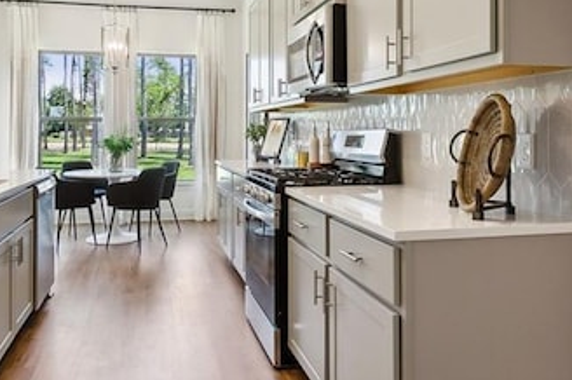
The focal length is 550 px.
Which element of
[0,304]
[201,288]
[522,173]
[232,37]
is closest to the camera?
[522,173]

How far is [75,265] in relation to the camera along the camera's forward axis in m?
4.88

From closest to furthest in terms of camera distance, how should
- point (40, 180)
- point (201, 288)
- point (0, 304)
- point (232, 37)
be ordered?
point (0, 304) < point (40, 180) < point (201, 288) < point (232, 37)

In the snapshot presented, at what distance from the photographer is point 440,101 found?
2527 mm

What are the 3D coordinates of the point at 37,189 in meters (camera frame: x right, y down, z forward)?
(-1.60, -0.01, 3.49)

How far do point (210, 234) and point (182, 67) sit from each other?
2374 mm

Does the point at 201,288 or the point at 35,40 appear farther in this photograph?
the point at 35,40

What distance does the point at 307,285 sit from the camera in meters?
2.45

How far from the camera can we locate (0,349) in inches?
107

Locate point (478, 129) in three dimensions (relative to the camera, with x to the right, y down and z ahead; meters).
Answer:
(0.67, -0.21, 1.93)

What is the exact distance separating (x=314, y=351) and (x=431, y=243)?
976mm

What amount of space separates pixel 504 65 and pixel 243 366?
6.49ft

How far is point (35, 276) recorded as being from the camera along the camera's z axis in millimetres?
3476

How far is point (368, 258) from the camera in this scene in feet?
5.95

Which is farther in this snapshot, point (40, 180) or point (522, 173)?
point (40, 180)

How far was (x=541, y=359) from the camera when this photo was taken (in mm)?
1745

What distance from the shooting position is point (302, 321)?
2.56 meters

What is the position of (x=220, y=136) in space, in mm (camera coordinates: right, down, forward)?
(-863, -709, 7122)

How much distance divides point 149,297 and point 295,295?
67.7 inches

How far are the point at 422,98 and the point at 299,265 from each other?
1009 millimetres

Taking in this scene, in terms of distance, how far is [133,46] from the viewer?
22.4ft

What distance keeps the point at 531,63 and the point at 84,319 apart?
3.01m
